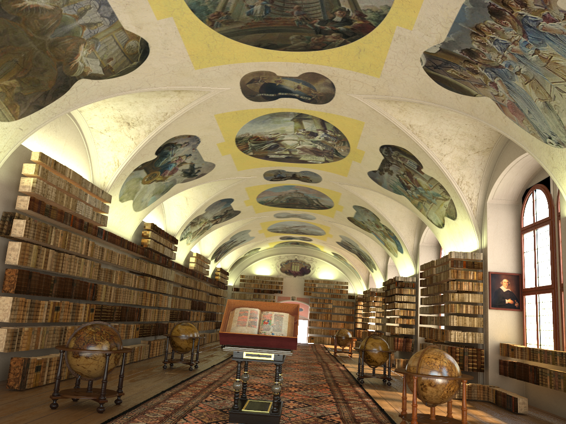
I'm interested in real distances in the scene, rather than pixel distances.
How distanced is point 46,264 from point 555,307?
11.5m

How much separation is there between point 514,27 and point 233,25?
17.0 feet

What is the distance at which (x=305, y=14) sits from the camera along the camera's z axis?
9452mm

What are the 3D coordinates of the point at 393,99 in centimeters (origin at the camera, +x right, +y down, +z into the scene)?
(265, -294, 1180)

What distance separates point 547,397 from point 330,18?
982 centimetres

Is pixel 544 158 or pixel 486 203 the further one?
pixel 486 203

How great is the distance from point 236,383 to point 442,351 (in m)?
3.47

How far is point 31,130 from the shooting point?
33.0 feet

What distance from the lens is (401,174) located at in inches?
621

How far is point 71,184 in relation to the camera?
11623 mm

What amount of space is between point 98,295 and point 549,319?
1159cm

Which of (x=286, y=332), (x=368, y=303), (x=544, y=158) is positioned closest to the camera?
(x=286, y=332)

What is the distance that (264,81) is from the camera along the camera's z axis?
1222cm

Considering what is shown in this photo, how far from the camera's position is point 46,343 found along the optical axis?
10.9m

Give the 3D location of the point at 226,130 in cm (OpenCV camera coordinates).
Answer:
(-172, -280, 1503)

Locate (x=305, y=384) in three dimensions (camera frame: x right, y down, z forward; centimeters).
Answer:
(60, 434, 1305)

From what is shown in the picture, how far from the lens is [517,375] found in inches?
456

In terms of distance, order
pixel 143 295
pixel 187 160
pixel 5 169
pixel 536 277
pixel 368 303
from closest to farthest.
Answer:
pixel 5 169 → pixel 536 277 → pixel 187 160 → pixel 143 295 → pixel 368 303

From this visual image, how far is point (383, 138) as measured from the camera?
1409 centimetres

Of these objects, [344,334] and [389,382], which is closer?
[389,382]

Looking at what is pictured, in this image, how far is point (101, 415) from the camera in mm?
7759

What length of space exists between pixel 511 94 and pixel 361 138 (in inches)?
236

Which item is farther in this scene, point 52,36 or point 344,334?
point 344,334
